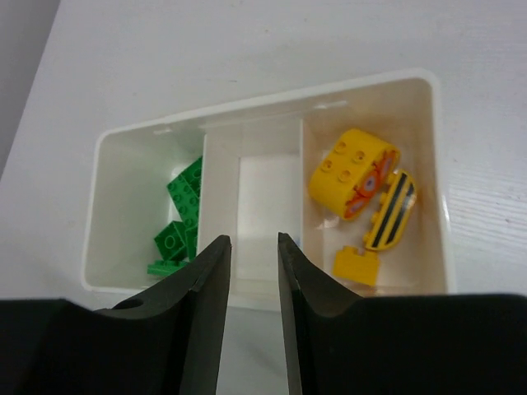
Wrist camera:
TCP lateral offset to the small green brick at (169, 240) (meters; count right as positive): -0.092
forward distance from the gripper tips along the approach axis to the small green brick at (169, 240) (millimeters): 100
